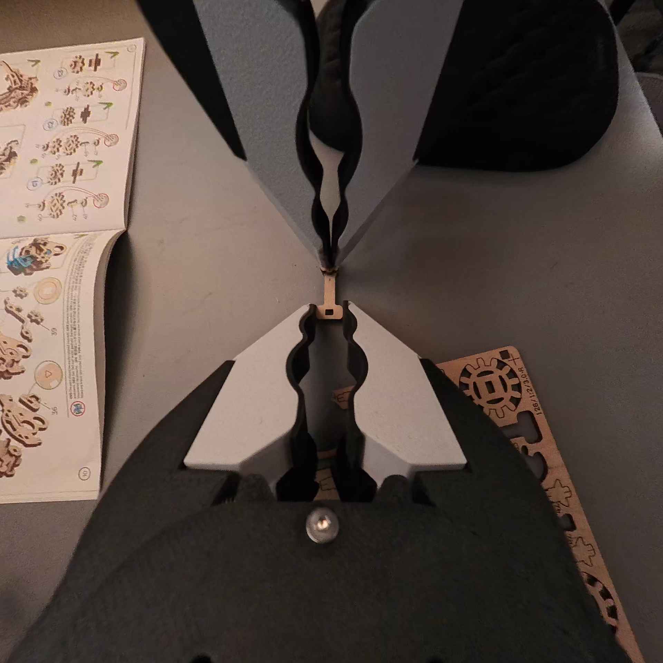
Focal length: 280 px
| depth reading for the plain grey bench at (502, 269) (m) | 0.156 |
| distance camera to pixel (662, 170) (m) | 0.163 |
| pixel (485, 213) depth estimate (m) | 0.163 |
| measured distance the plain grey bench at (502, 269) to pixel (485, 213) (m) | 0.036 |
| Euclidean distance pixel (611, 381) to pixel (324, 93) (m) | 0.223 |
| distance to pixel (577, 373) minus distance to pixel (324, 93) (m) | -0.023 |
